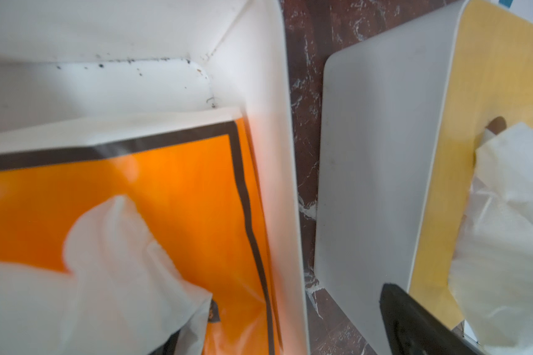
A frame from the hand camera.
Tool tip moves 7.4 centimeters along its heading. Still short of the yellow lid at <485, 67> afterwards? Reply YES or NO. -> NO
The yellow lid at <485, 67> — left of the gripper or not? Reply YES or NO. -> NO
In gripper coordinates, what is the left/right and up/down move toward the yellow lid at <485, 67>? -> 10.3 centimeters to the right, then 8.6 centimeters up
